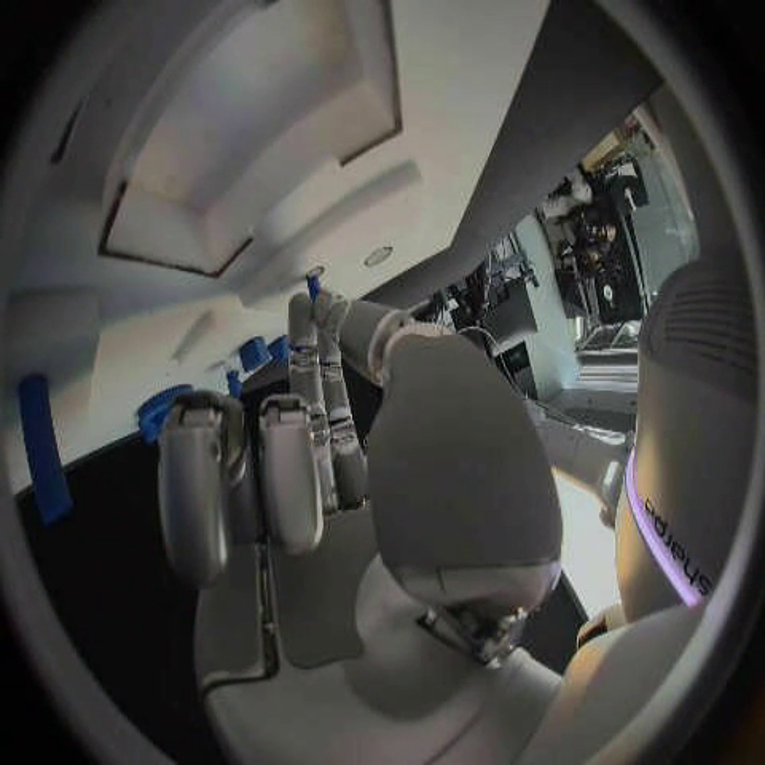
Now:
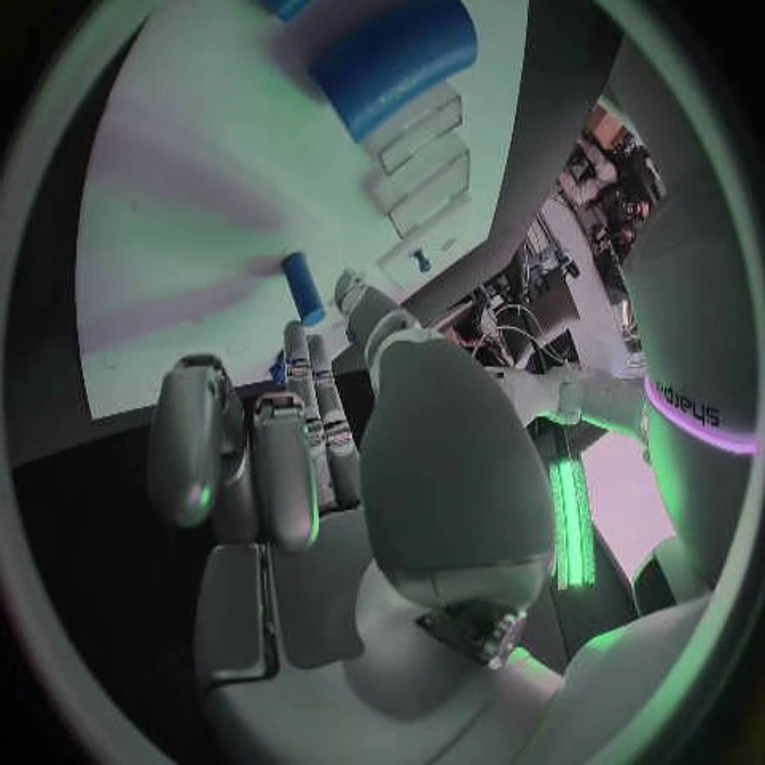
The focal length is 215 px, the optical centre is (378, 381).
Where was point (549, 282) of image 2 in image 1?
[509, 291]
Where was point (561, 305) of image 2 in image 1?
[520, 316]
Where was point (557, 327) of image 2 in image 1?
[513, 337]
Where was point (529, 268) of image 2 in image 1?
[492, 274]
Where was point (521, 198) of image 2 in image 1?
[507, 198]
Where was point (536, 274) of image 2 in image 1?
[497, 282]
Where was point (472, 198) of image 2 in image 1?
[426, 177]
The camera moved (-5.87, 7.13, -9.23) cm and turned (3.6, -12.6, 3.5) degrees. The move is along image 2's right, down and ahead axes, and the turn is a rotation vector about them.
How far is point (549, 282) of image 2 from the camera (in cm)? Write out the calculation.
Same point in image 1: (509, 291)
Lens distortion: too large to triangulate
Depth by eye: about 118.6 cm
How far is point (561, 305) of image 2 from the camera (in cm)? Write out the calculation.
Same point in image 1: (520, 316)
Lens distortion: too large to triangulate
Depth by eye: about 115.5 cm
